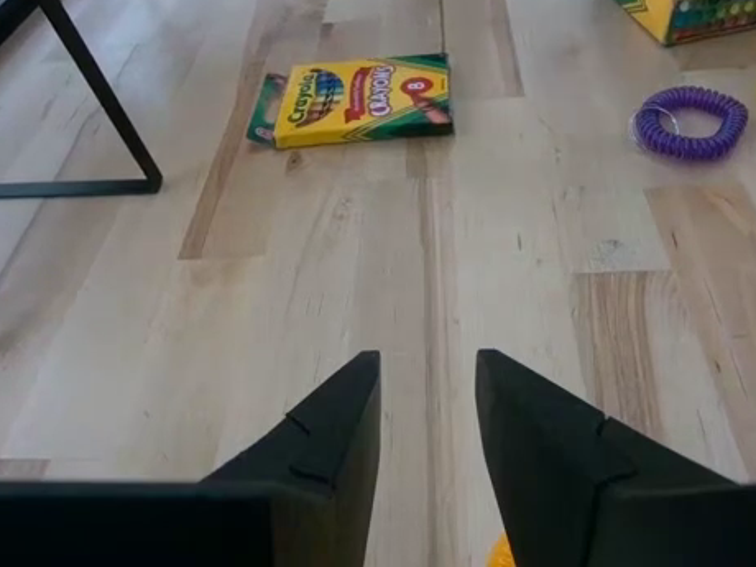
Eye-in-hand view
Input: Should the robot move its gripper left or right to get away from the yellow-and-green Crayola crayon box located at [364, 99]?
Output: right
Input: Which vertical direction in image space decreases the gripper's distance from the yellow-and-green Crayola crayon box located at [364, 99]?
Output: up
